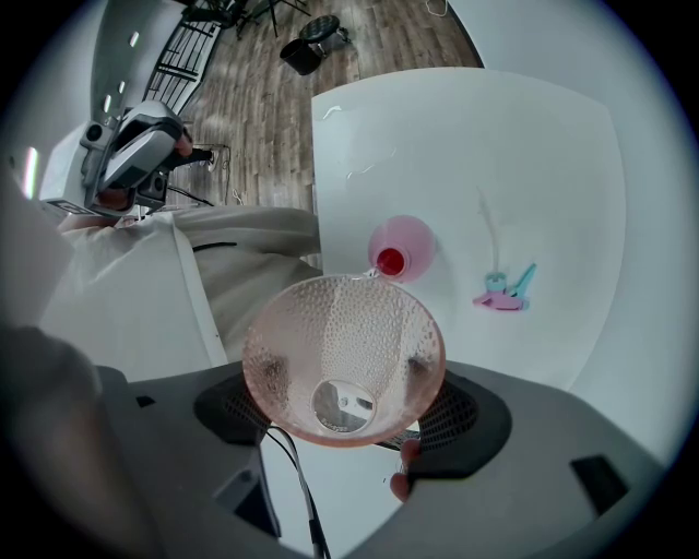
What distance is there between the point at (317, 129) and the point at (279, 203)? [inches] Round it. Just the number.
48
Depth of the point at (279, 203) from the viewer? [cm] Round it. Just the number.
130
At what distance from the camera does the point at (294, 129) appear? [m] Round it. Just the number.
1.04
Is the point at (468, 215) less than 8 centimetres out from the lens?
nope
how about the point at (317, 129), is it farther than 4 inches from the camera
yep
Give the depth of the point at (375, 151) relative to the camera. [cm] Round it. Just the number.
23
